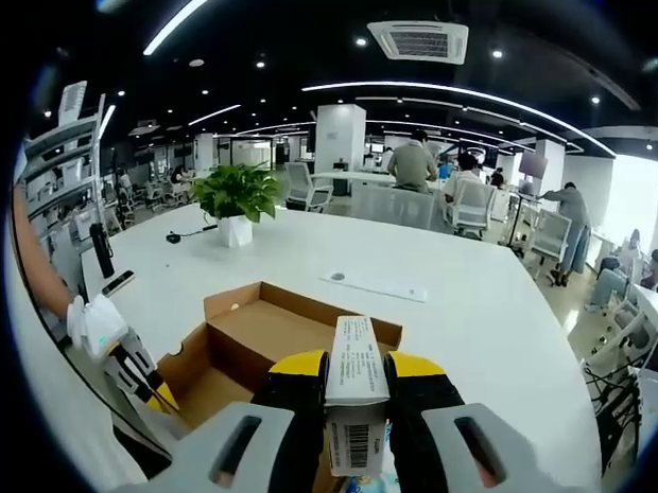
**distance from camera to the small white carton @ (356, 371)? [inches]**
About 3.4 inches from the camera.

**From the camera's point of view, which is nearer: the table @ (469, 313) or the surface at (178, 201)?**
The table @ (469, 313) is the nearer one.

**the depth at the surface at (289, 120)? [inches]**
218.1 inches or so.

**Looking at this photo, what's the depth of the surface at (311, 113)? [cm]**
Approximately 532.9 centimeters.

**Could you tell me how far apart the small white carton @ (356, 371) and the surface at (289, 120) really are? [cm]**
roughly 664.1 centimeters

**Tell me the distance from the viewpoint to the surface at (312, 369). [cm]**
Its depth is about 8.4 centimeters.

